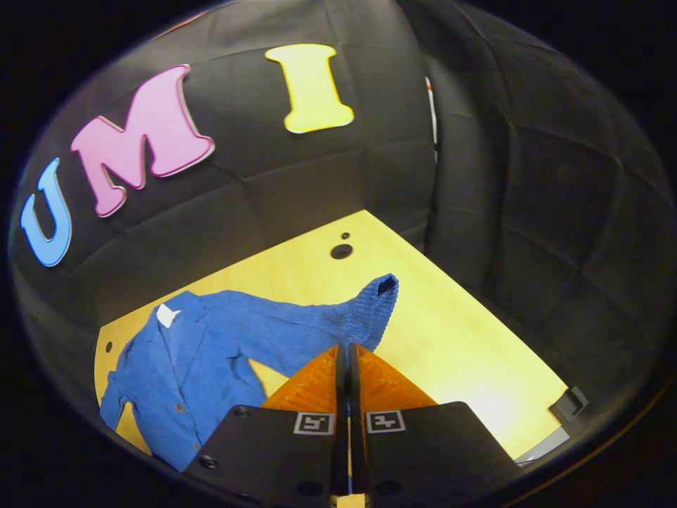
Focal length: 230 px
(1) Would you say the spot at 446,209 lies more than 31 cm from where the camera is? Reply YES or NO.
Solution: YES
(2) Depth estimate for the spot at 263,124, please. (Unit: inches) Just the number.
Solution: 15.6
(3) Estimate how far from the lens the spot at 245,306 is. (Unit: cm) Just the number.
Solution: 44.6
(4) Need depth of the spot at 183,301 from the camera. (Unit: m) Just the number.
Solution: 0.483
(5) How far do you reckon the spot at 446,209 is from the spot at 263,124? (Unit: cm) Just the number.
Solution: 65.9
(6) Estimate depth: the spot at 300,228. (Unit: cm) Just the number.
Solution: 62.8
